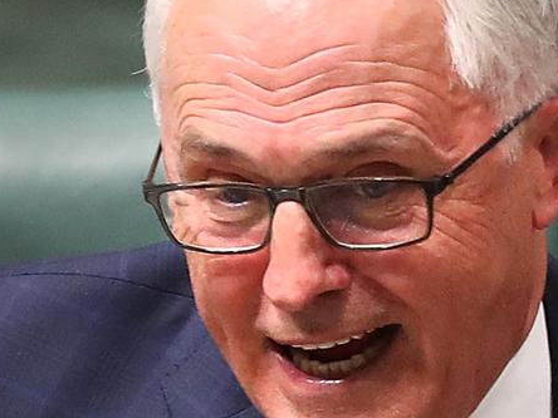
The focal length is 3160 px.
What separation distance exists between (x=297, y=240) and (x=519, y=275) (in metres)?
0.28

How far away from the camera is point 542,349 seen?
2811mm

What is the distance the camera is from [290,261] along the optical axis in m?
2.29

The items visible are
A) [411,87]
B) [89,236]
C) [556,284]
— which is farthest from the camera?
[89,236]

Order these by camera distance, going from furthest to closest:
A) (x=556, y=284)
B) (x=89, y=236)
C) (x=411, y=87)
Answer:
(x=89, y=236) > (x=556, y=284) > (x=411, y=87)

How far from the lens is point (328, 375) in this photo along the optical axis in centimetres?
241

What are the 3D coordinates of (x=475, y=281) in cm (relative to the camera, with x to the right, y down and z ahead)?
(15, 6, 240)

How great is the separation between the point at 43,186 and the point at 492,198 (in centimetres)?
176

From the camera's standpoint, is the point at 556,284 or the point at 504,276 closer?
the point at 504,276

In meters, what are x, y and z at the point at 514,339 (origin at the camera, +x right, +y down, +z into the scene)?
(0.20, 0.11, 2.63)

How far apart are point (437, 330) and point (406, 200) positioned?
0.38 feet

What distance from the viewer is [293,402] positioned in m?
2.43

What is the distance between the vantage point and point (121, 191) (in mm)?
4054

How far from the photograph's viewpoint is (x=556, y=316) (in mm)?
2868

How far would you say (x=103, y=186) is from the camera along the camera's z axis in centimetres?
407

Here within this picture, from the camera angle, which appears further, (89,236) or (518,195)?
(89,236)

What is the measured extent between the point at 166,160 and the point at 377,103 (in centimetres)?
29

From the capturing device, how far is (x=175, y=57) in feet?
7.95

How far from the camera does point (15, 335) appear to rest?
9.85 ft

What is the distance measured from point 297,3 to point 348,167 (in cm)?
13

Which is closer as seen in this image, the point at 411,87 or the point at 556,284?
the point at 411,87

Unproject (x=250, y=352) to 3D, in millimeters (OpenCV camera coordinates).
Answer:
(-22, 112, 2472)

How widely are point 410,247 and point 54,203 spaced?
70.7 inches
